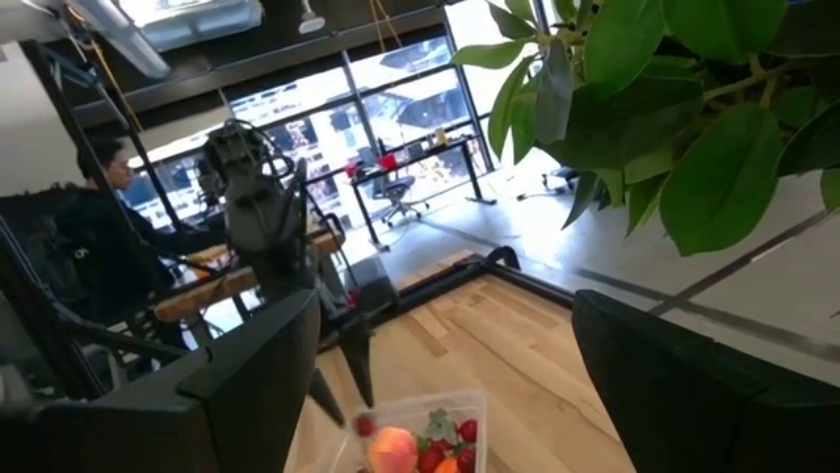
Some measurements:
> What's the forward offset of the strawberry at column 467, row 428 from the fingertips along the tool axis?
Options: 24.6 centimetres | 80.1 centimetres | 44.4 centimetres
24.6 centimetres
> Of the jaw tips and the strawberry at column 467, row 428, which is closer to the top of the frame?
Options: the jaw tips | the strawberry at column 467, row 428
the jaw tips
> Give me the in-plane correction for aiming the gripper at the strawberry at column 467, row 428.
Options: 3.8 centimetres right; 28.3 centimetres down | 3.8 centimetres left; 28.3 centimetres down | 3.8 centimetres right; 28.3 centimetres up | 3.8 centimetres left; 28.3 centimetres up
3.8 centimetres right; 28.3 centimetres down
